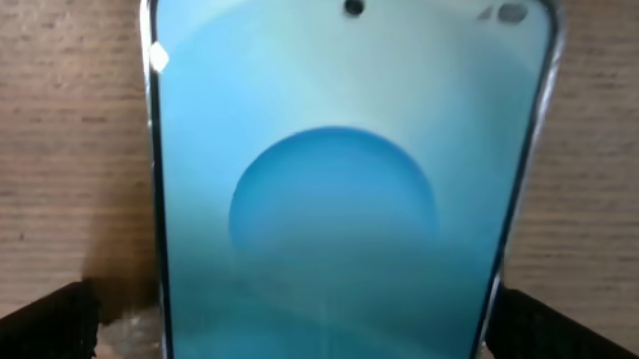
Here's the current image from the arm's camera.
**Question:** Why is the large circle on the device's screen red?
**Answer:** The circle is blue, not red.

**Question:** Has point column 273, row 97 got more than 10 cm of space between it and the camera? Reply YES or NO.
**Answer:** NO

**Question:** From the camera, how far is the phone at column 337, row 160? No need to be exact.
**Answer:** 8 cm

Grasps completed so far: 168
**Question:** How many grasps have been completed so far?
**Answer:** 168 grasps.

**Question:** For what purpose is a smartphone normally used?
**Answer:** It is normally used for making calls, sending messages and running applications.

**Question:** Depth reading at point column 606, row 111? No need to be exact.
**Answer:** 9 cm

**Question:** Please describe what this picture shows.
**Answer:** A smartphone with a lit, bluish screen is seen up close above a brown wood-grained surface, with dark gripper tips at the lower left and lower right edges.

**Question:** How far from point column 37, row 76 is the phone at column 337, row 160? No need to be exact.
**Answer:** 6 cm

